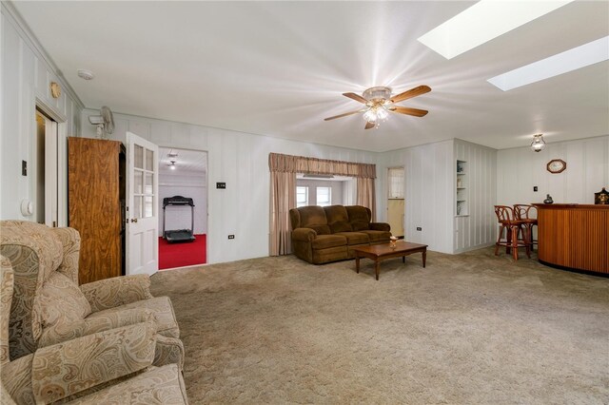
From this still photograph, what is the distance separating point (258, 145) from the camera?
525 cm

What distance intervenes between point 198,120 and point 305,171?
242cm

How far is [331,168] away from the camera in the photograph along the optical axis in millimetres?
6145

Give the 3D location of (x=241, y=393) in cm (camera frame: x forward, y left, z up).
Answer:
(158, 39, -117)

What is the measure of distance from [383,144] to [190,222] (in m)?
6.98

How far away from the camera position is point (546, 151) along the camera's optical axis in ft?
19.8

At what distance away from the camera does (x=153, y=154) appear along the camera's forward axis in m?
4.02

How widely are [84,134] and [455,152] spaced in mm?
6673

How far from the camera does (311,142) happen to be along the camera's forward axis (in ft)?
19.2

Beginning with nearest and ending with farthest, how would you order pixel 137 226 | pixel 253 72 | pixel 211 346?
pixel 211 346, pixel 253 72, pixel 137 226

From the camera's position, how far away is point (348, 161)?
21.4ft

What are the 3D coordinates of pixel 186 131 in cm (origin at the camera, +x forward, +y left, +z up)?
(452, 206, 124)

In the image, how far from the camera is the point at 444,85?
114 inches

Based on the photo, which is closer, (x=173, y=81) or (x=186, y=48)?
(x=186, y=48)

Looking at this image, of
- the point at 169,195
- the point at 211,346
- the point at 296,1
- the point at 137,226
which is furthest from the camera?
the point at 169,195

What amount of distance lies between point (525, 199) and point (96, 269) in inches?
339

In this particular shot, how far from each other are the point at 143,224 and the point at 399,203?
21.9 feet

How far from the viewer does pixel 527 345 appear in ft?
6.82

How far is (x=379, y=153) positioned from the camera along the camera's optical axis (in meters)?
7.07

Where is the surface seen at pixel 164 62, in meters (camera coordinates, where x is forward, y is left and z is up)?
(2.51, 1.36, 1.36)

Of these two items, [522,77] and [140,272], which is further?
[140,272]

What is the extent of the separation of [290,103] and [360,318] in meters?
2.78

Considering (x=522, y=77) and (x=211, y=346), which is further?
(x=522, y=77)
